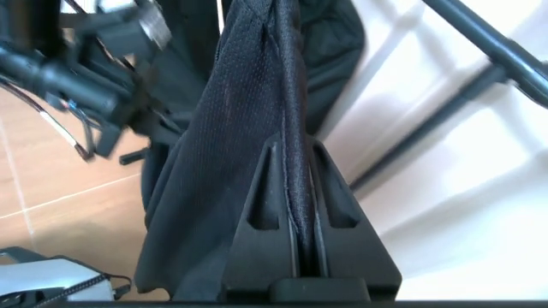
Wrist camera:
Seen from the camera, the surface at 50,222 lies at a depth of 96.2 centimetres.
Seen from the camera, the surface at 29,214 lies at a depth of 95.2 centimetres.
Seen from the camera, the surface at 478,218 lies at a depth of 57.5 centimetres.
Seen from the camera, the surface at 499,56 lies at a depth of 23.9 centimetres.
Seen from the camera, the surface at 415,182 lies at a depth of 65.5 centimetres.
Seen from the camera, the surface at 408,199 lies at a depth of 68.6 centimetres.
